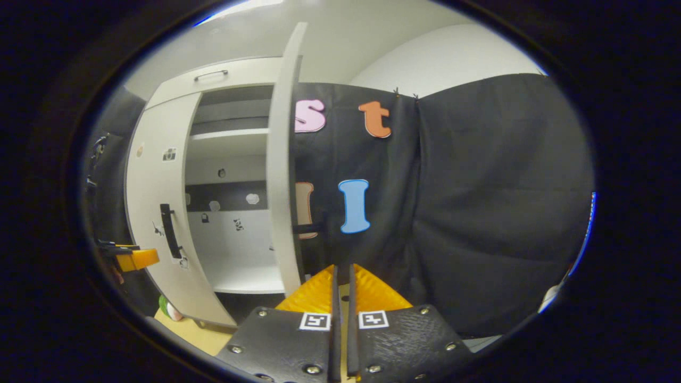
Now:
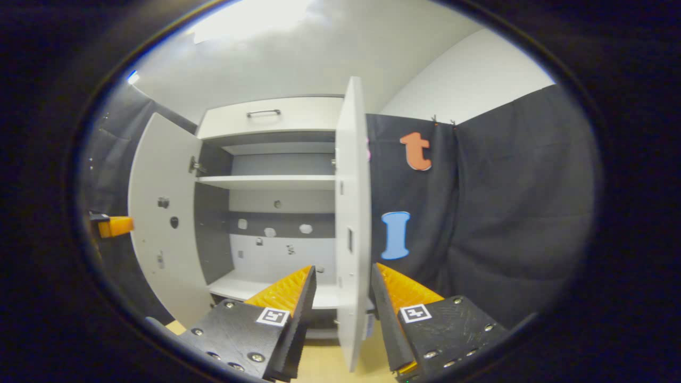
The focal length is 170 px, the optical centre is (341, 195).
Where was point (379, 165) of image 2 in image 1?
[334, 132]
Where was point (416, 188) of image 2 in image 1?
[375, 155]
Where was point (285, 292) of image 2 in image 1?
on the gripper
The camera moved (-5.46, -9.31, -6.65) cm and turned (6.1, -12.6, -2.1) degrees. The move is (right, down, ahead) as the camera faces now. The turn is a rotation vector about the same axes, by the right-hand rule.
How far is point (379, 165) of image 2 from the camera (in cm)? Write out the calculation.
In image 1: (334, 132)
Lens distortion: too large to triangulate
Depth ≈ 94.5 cm
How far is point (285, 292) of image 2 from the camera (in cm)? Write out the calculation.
In image 1: it moves with the camera, so can't triangulate
Depth ≈ 9.3 cm
